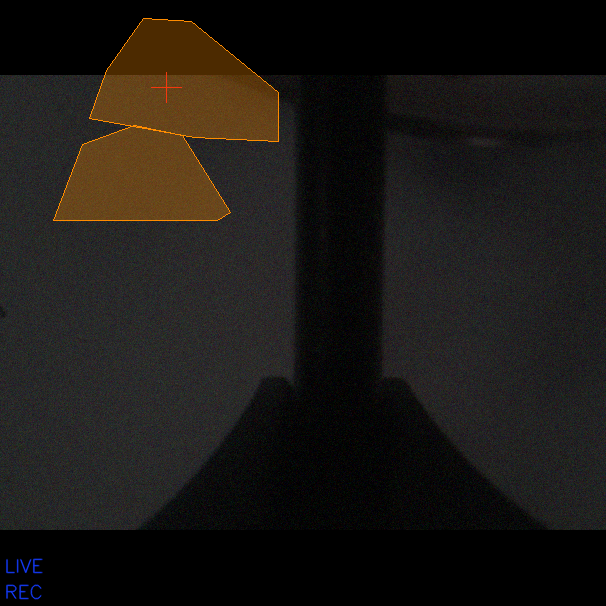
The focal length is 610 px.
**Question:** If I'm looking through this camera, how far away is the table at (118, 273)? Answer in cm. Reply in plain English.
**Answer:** Roughly 13.7 cm from the viewpoint.

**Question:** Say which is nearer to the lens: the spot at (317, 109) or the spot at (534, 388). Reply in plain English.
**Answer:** The closer one is the spot at (317, 109).

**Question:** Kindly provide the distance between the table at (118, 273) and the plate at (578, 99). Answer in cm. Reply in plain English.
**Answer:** Best guess: 9.9 cm.

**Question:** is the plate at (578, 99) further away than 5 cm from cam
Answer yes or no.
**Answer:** Yes.

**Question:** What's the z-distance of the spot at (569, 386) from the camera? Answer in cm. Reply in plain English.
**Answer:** Depth: 13.7 cm.

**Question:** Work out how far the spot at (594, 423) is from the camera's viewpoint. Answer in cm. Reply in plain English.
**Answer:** That's 14.1 cm.

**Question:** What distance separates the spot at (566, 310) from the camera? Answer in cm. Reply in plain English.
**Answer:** I'd estimate 12.9 cm.

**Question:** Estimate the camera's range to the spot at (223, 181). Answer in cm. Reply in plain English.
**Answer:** About 12.4 cm from the camera.

